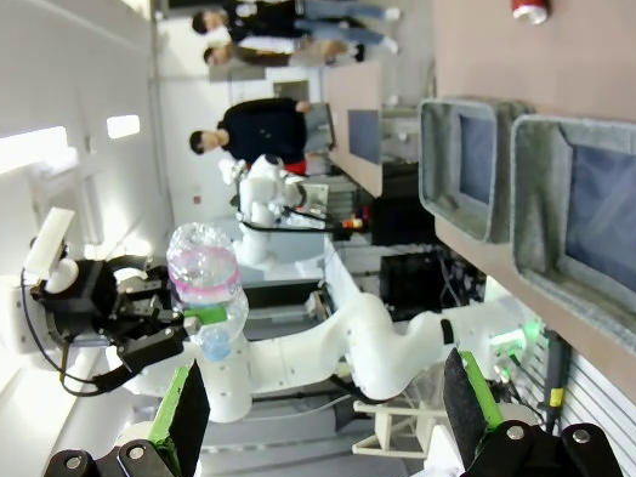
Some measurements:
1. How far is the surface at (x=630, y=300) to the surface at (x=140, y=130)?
approximately 5.20 m
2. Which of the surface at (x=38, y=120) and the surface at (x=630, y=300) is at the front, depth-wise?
the surface at (x=630, y=300)
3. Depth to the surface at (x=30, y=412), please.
approximately 1.87 m
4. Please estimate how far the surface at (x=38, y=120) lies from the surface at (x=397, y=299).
approximately 2.73 m
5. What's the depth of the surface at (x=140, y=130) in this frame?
approximately 4.83 m
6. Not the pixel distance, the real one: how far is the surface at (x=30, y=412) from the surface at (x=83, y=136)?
approximately 2.14 m
